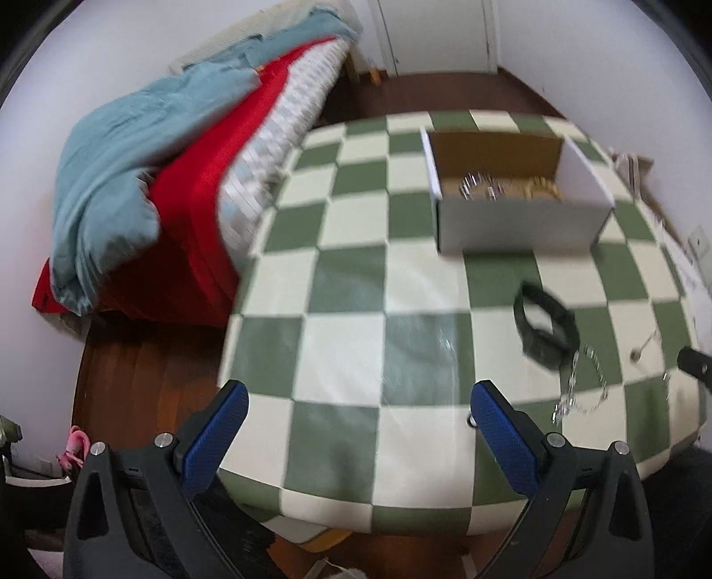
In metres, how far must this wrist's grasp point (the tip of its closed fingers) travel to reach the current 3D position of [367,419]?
0.087

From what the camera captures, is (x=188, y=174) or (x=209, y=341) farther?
(x=209, y=341)

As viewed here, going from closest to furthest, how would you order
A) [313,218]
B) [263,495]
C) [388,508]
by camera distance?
1. [388,508]
2. [263,495]
3. [313,218]

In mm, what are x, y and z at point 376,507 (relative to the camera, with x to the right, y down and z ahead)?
(14, 153, 161)

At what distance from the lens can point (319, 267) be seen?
27.5 cm

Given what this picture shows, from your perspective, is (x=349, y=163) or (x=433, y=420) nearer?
(x=433, y=420)

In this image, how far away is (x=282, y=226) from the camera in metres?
0.321

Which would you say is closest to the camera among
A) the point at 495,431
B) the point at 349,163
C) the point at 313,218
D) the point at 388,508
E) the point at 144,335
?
the point at 495,431

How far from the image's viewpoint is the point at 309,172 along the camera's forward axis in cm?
36.7

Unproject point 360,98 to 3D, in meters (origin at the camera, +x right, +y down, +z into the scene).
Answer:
(0.016, -1.378, 1.472)

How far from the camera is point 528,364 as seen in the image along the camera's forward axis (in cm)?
18.4

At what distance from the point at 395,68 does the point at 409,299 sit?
2.294 metres

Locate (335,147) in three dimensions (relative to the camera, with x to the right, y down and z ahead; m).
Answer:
(-0.037, -0.249, 0.387)

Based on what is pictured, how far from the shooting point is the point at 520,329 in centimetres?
19.3

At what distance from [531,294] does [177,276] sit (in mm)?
576

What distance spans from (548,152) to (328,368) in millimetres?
339

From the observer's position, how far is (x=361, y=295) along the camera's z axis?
24.9cm

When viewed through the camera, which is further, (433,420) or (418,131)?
(418,131)

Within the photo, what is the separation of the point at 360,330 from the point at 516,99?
190.5cm

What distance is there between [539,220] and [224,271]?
1.463 ft

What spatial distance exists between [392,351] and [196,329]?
2.864 feet

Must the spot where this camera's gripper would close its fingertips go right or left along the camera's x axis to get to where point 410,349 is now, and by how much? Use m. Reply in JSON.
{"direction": "right", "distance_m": 0.043}

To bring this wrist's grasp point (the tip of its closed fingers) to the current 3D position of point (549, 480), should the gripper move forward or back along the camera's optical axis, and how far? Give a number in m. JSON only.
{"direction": "back", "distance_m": 0.084}

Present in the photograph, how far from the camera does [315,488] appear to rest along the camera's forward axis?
177 millimetres

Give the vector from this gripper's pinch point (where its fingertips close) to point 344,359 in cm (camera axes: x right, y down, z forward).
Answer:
(-1.2, 1.3, 9.4)

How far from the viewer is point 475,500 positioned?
14.7 cm

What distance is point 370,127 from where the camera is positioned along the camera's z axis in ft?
1.307
